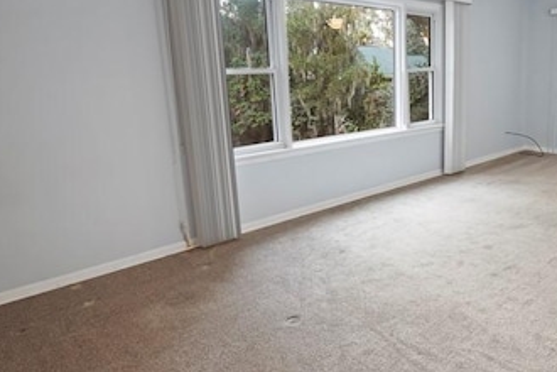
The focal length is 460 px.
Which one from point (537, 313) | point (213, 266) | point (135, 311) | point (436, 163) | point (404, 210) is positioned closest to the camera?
point (537, 313)

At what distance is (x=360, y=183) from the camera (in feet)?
15.0

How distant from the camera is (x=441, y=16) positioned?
4.87 metres

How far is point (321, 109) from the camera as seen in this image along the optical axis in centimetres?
435

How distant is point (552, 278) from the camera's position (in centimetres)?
254

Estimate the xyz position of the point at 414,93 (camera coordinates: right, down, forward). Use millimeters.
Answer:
(1554, -1048, 4998)

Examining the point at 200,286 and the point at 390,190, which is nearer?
the point at 200,286

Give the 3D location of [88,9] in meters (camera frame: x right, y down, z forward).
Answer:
(-1.07, -1.05, 3.00)

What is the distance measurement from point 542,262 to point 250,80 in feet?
8.49

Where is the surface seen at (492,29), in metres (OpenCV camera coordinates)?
(2.78, -2.04, 5.49)

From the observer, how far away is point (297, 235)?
3.71 meters

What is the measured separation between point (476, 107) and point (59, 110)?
4627 millimetres

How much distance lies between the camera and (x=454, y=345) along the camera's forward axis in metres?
2.07

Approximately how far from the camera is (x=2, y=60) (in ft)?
9.33

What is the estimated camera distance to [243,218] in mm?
3895

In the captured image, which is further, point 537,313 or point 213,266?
point 213,266

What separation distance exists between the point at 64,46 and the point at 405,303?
245 cm

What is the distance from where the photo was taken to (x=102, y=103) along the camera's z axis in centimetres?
314

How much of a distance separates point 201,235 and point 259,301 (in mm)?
998

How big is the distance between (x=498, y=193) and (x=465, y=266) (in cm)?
188

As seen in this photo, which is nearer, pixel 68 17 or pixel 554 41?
pixel 68 17

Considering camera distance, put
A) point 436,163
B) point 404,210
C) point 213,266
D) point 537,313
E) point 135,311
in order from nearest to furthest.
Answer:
point 537,313
point 135,311
point 213,266
point 404,210
point 436,163

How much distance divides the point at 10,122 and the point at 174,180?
38.5 inches
